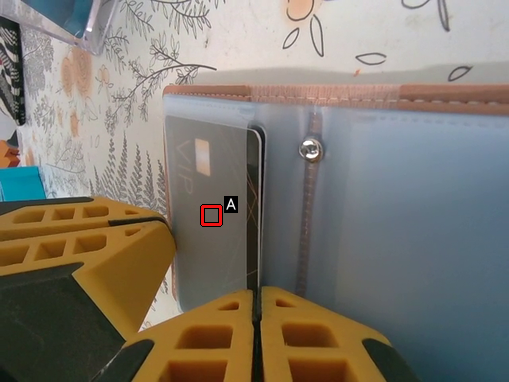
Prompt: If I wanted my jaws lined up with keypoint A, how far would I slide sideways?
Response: 0.6 inches left

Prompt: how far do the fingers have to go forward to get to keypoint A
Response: Approximately 1.1 inches

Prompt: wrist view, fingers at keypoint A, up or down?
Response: Up

